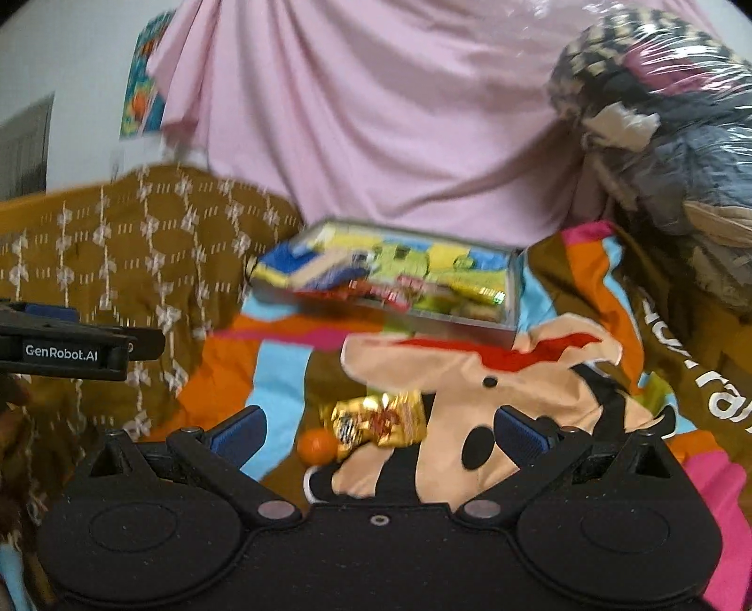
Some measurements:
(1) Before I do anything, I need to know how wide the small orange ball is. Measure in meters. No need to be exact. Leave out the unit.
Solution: 0.04
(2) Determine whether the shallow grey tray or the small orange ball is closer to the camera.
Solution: small orange ball
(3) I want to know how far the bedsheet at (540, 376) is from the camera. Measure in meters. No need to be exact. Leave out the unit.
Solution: 0.32
